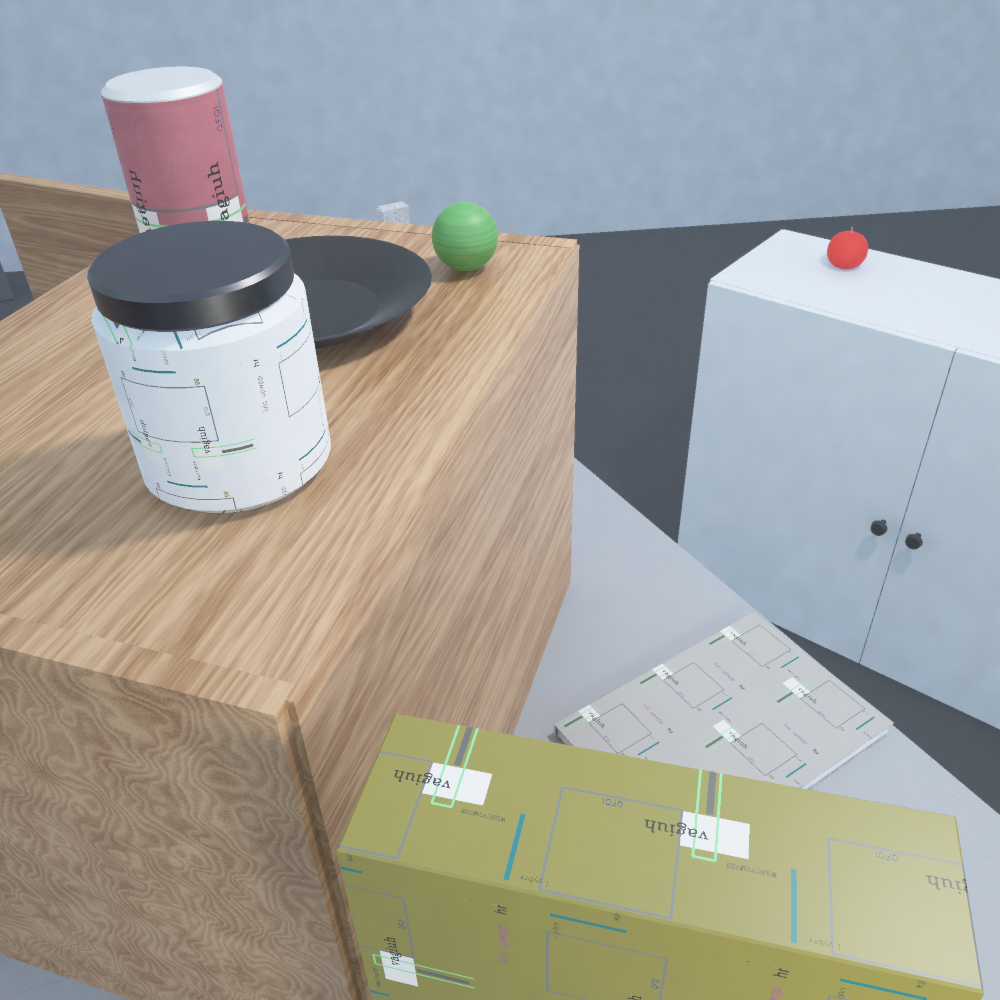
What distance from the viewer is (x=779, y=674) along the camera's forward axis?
0.71m

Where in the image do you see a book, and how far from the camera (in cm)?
(735, 712), 68.3 cm

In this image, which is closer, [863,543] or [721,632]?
[721,632]

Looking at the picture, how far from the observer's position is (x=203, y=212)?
0.60 metres

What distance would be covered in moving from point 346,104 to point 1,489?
3125 millimetres

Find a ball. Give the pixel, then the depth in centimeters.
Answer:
(464, 236), 57.1 centimeters

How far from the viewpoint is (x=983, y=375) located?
4.494 feet

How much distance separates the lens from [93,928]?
1.608ft

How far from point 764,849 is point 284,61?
131.57 inches

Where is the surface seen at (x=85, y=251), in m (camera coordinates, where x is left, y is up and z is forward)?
(0.354, 0.212, 0.786)

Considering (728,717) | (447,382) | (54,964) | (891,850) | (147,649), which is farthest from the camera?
(728,717)

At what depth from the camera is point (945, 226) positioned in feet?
11.61

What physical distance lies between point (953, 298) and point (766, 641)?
3.426 feet

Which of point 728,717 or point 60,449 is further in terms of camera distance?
point 728,717

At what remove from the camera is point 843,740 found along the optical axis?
66.1cm

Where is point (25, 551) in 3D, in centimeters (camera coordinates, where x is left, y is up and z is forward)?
(19.9, -2.2, 38.7)

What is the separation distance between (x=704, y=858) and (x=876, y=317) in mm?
1368

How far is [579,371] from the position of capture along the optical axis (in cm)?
273.3

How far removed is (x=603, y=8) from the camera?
3.11 metres
